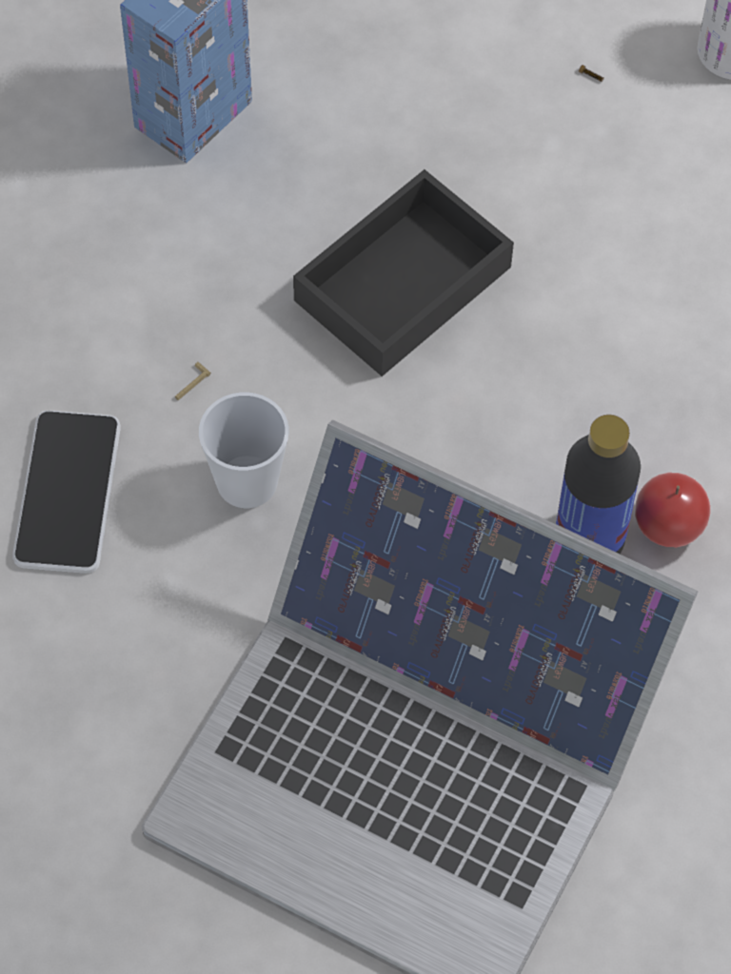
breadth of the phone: 0.07 meters.
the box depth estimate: 2.09 meters.
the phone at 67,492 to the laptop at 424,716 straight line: 0.35 meters.
